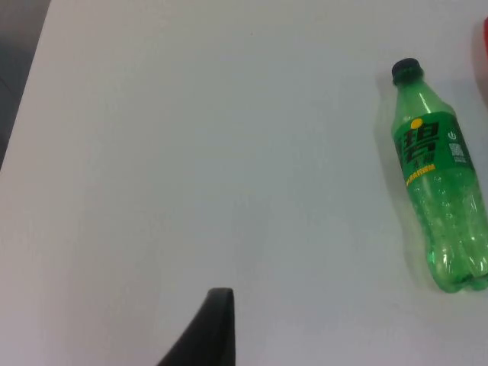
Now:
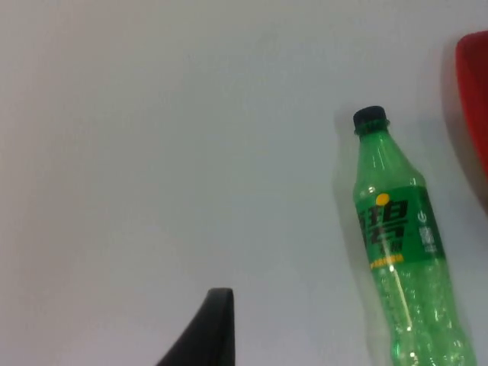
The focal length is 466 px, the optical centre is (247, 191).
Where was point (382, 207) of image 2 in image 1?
[416, 130]
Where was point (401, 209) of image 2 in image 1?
[433, 129]
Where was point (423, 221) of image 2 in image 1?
[453, 139]
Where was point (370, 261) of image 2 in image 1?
[406, 180]
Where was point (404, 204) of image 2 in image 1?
[435, 125]
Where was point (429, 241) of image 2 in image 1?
[459, 154]
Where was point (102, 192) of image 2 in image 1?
[176, 132]
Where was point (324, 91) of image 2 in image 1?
[366, 58]
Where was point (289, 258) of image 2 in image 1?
[333, 185]
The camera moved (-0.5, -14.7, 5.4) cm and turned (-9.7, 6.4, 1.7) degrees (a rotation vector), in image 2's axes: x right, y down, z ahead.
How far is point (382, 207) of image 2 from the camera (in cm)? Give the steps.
Same point in image 1: (416, 130)
Lens distortion: small
Corrected for the turn = (416, 130) rotated by (9.7, -6.4, -1.7) degrees = (361, 46)
Disparity in y = 46 − 207 = -161 px
Pixels from centre = 46 − 191 = -145 px
Depth = (focal length × move down − pixels from centre × move ahead) / disparity = (466 × (-14.7) − (-145) × 5.4) / (-161) = (-6850.2 − (-783)) / (-161) = -6067.2 / (-161) = 37.7 cm
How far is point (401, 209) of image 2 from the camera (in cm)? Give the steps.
Same point in image 1: (433, 129)
Lens distortion: small
Corrected for the turn = (433, 129) rotated by (9.7, -6.4, -1.7) degrees = (378, 45)
Disparity in y = 45 − 209 = -164 px
Pixels from centre = 45 − 191 = -146 px
Depth = (focal length × move down − pixels from centre × move ahead) / disparity = (466 × (-14.7) − (-146) × 5.4) / (-164) = (-6850.2 − (-788.4)) / (-164) = -6061.8 / (-164) = 37.0 cm
